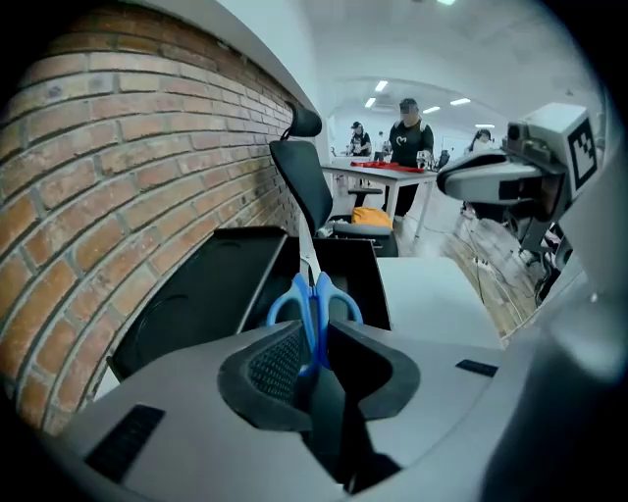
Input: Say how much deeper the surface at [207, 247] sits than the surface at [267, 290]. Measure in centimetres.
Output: 5.2 centimeters.
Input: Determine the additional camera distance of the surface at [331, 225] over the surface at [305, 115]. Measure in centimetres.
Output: 40.2 centimeters.
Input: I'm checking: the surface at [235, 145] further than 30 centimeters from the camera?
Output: Yes.
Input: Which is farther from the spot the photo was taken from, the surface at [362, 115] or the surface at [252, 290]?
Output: The surface at [362, 115].
